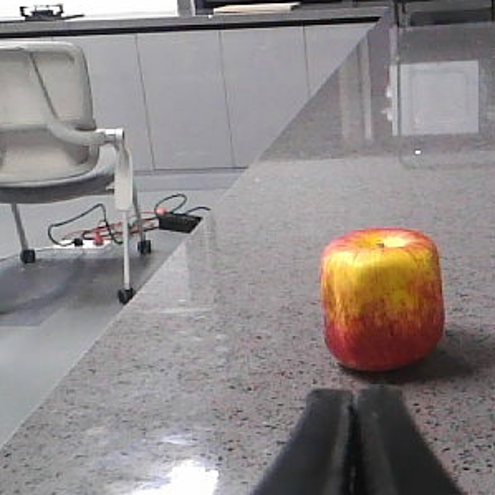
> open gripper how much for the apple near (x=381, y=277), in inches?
2.3
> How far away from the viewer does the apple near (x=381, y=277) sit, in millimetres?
395
